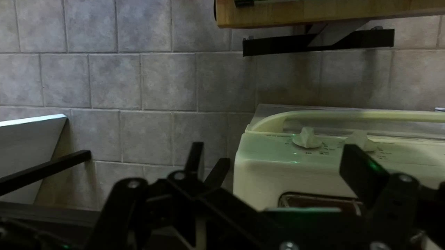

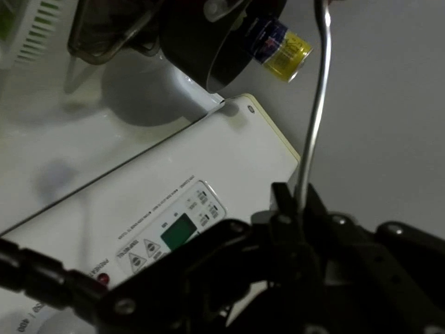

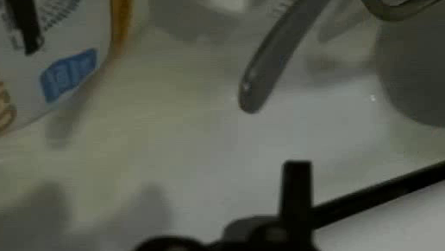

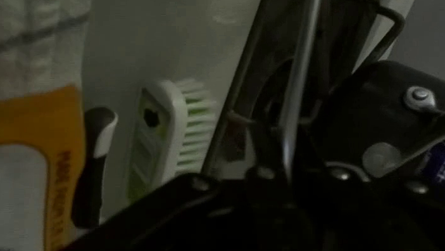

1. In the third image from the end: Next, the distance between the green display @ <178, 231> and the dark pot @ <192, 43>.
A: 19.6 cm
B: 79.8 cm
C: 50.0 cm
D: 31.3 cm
A
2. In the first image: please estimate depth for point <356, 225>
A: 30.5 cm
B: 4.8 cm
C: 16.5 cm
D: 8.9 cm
D
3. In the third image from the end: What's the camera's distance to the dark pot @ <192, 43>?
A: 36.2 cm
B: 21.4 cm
A
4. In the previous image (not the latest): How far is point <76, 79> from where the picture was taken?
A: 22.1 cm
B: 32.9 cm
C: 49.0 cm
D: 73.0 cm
A
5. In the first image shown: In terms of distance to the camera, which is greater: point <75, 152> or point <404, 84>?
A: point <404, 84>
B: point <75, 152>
B
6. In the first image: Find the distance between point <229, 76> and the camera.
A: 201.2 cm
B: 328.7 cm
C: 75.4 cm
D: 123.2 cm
C
